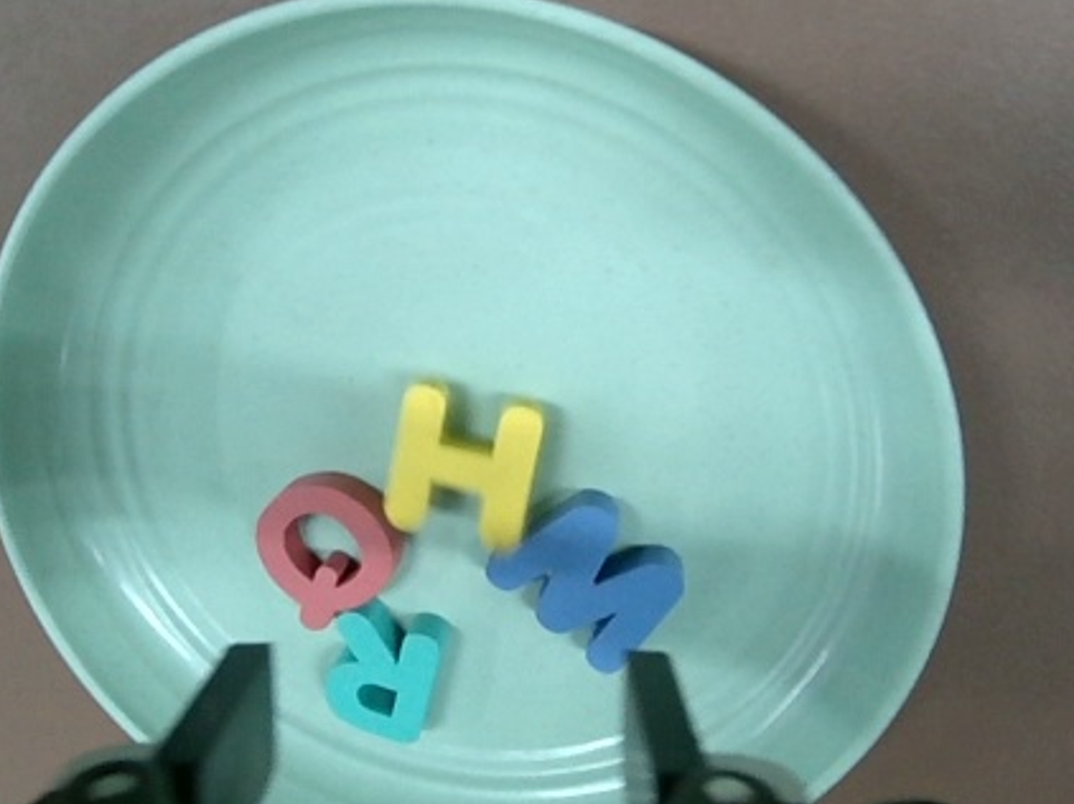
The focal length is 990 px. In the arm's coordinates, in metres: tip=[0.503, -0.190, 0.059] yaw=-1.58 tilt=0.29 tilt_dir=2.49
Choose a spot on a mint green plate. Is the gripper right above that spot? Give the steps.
Mint green plate: at (362, 192)
Spot straight below the gripper: (505, 562)
Error right in the picture ≈ -0.030 m
Error up in the picture ≈ 0.079 m
Picture right, in the arm's axes = (cos(yaw), sin(yaw)) = (cos(-1.58), sin(-1.58)) = (-0.009, -1.000)
Picture up, in the arm's axes = (-sin(yaw), cos(yaw)) = (1.000, -0.009)
Move = error right × picture right + error up × picture up = -0.030 × (-0.009, -1.000) + 0.079 × (1.000, -0.009) = (0.079, 0.029) m
Goal = tip + move = (0.503, -0.190) + (0.079, 0.029) = (0.582, -0.161) m
Length of the move = √(0.079² + 0.029²) = 0.084 m
Lined up (within 0.02 m)? 0.084 ≥ 0.02, so no
